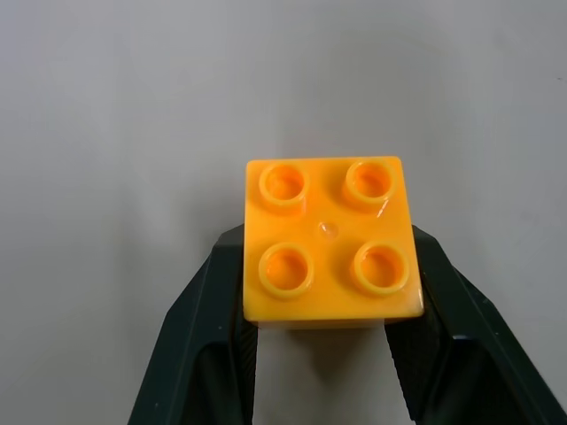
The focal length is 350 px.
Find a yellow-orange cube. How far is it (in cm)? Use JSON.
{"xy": [331, 261], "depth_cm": 6.8}
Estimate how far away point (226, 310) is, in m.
0.062
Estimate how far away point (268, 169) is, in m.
0.073
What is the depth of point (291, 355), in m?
0.085
